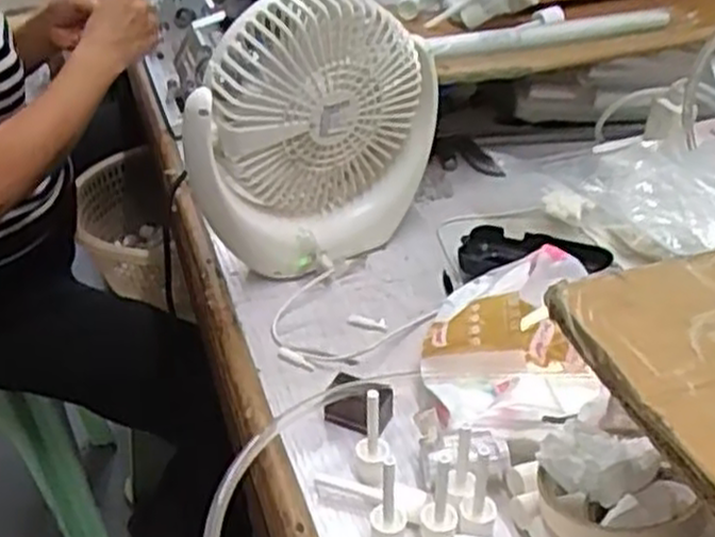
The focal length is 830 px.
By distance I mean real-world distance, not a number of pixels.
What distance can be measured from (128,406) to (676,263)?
2.340 ft

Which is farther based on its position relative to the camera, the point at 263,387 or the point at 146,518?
the point at 146,518

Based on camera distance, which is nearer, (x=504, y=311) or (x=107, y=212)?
(x=504, y=311)

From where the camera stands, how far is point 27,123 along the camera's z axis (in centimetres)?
78.8

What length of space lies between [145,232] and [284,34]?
712 mm

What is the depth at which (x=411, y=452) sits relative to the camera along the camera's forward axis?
51.6cm

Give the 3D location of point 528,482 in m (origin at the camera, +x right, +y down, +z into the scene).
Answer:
(0.096, 0.120, 0.479)

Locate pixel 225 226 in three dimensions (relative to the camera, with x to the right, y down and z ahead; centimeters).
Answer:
(-10.4, -3.3, 64.5)

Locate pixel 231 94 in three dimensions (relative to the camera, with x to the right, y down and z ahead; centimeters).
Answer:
(-9.0, -12.4, 58.8)

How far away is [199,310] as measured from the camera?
747 mm

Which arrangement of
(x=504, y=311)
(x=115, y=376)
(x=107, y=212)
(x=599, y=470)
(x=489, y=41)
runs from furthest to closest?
(x=107, y=212) > (x=115, y=376) > (x=489, y=41) > (x=504, y=311) > (x=599, y=470)

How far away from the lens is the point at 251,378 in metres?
0.557

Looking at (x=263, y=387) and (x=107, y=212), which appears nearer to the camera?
(x=263, y=387)

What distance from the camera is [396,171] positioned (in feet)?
2.209

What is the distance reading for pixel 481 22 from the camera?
779 mm

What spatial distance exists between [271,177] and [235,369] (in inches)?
5.91

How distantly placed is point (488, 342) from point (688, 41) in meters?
0.435

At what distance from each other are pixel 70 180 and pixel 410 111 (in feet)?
1.697

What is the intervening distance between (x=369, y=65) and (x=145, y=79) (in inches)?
15.30

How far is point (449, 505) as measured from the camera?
17.91 inches

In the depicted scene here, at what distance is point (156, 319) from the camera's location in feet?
3.176

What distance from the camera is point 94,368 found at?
0.960 metres

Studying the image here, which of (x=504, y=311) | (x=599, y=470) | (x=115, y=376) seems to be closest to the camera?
(x=599, y=470)
